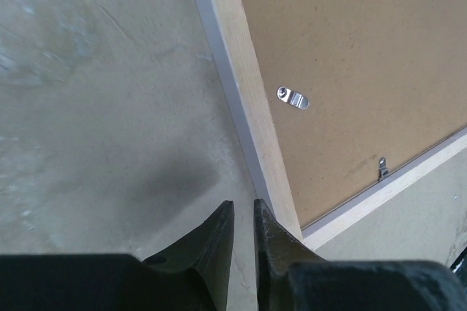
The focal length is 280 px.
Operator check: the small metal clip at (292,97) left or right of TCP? Right, I think.
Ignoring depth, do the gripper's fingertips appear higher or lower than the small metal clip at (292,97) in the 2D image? The gripper's fingertips are lower in the 2D image.
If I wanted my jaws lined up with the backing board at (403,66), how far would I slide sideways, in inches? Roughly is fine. My estimate is 5 in right.
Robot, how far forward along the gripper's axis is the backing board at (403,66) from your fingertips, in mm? About 109 mm, forward only.
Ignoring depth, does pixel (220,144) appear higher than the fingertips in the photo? Yes.
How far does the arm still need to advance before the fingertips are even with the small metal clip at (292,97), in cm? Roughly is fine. About 6 cm.
